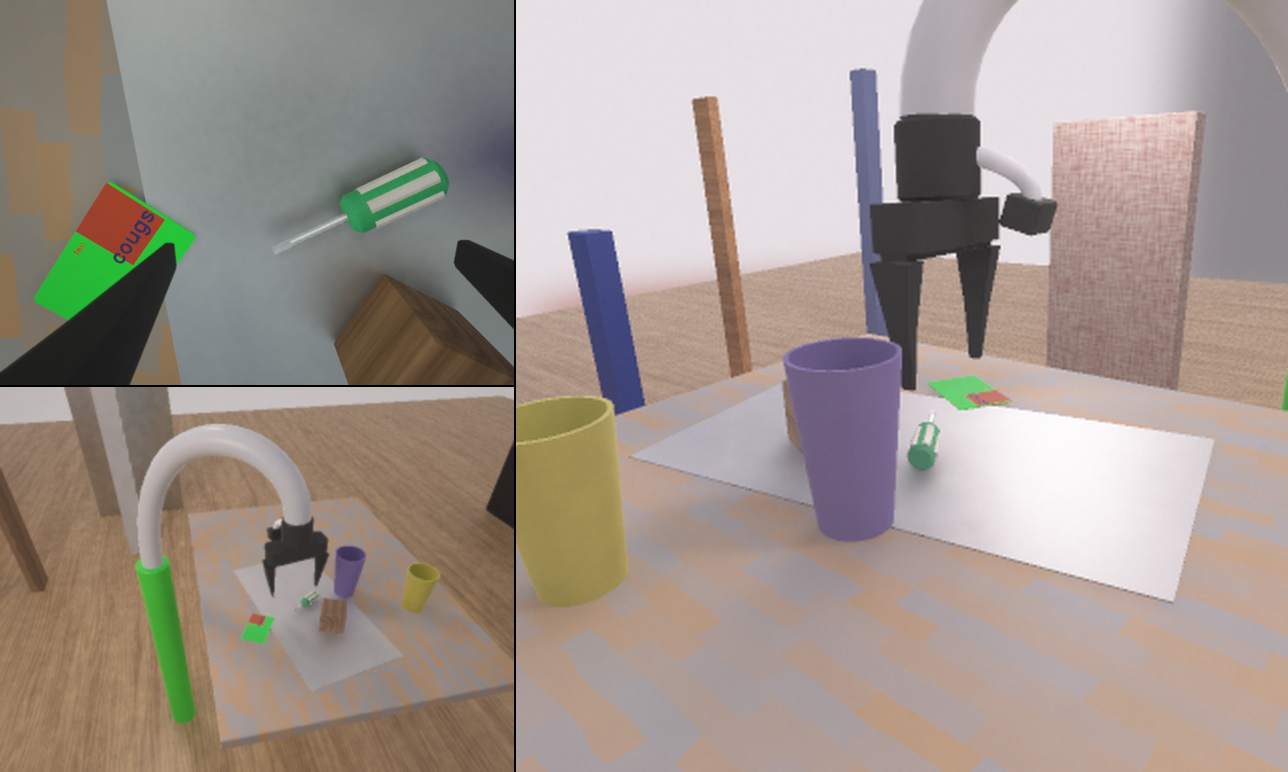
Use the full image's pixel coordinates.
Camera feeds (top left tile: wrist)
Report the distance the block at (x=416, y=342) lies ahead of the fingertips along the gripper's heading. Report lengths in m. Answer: Approximately 0.007 metres.
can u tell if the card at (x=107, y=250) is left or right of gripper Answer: Left.
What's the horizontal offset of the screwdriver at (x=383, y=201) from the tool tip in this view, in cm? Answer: Right 3.7 centimetres.
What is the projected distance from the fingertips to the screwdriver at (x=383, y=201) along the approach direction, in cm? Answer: Approximately 3.5 centimetres.
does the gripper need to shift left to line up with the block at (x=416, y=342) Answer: No.
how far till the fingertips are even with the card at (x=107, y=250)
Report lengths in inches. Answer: Approximately 1.9 inches.
